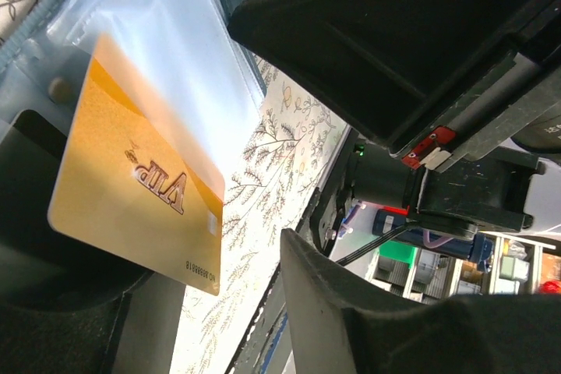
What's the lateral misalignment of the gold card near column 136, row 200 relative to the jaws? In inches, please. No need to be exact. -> Left: 1 in
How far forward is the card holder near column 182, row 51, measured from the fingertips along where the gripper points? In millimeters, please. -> 29 mm
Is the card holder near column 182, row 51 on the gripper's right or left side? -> Left
